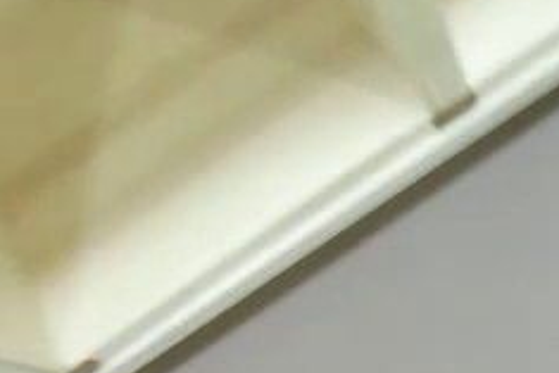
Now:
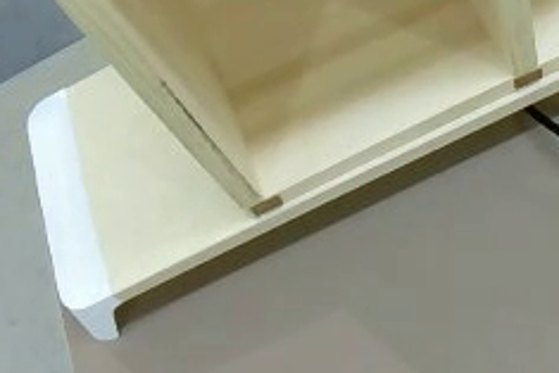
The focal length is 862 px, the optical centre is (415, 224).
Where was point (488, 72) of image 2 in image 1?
[388, 109]
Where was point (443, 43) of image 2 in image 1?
[307, 65]
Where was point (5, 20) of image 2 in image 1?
out of view
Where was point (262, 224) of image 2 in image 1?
out of view
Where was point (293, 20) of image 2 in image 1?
[77, 56]
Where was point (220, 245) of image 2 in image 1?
out of view
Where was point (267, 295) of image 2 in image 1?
out of view
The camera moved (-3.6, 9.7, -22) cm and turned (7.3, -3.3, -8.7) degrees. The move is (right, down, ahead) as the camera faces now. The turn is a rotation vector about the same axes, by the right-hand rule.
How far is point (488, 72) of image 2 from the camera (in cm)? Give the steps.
Match in image 1: (388, 109)
Lens distortion: small
Without the rotation = (388, 109) rotated by (-7.3, 3.3, 8.7) degrees = (447, 220)
Parallax in y = 220 − 72 = 148 px
Pixels from centre = 220 − 224 = -4 px
Depth = (focal length × move down − pixels from centre × move ahead) ÷ parallax = (862 × 9.7 − (-4) × (-22)) ÷ 148 = (8361.4 − 88) ÷ 148 = 8273.4 ÷ 148 = 55.9 cm
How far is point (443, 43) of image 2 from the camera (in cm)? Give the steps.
Match in image 1: (307, 65)
Lens distortion: small
Without the rotation = (307, 65) rotated by (-7.3, 3.3, 8.7) degrees = (375, 166)
Parallax in y = 166 − 43 = 123 px
Pixels from centre = 166 − 224 = -58 px
Depth = (focal length × move down − pixels from centre × move ahead) ÷ parallax = (862 × 9.7 − (-58) × (-22)) ÷ 123 = (8361.4 − 1276) ÷ 123 = 7085.4 ÷ 123 = 57.6 cm
